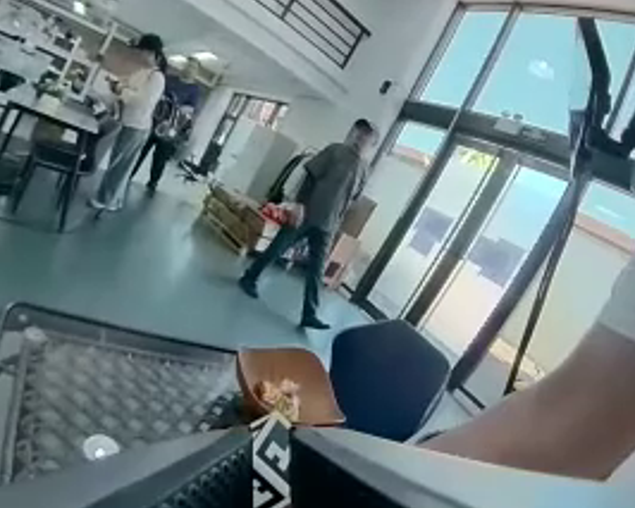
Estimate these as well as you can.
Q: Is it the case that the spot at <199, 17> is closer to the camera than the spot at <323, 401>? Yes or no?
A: no
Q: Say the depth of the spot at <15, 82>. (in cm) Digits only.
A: 290
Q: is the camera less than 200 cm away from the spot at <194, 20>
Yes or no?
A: no
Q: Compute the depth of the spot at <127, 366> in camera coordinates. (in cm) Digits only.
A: 56
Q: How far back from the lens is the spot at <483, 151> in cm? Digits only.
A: 391
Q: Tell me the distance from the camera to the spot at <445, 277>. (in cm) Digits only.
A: 391
